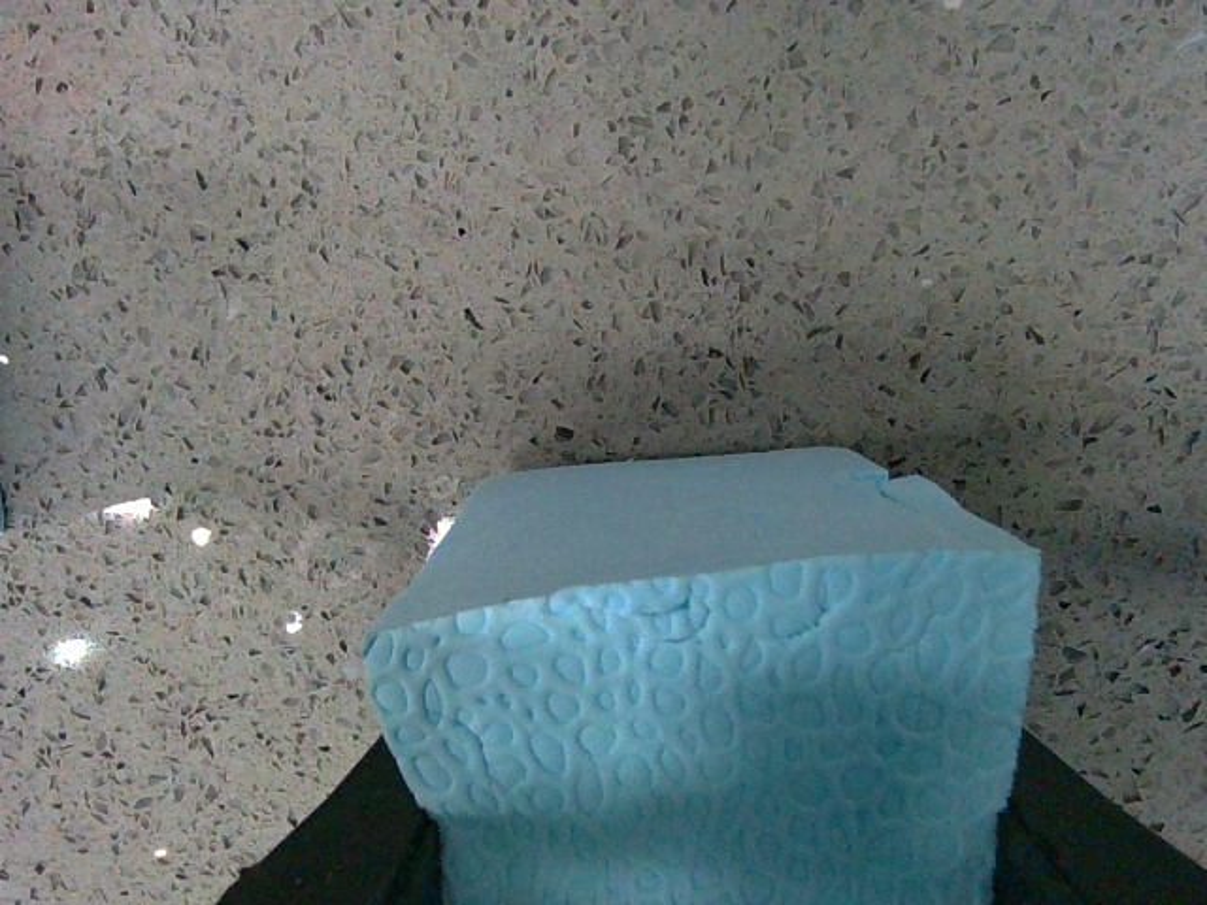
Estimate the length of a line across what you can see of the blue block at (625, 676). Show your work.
True size: about 5.7 cm
Edge pixels: (368, 676), (1028, 676)
Size in pixels = 1028 - 368 = 660 px
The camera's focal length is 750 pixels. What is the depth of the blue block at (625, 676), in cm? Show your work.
Distance = focal length * true size / size in pixels = 750 * 5.7 / 660 = 6.5 cm
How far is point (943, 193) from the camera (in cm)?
11.3
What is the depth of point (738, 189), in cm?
11.6
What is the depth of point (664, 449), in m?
0.124
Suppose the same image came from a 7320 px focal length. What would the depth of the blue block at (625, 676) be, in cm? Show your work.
Distance = focal length * true size / size in pixels = 7320 * 5.7 / 660 = 63.2 cm
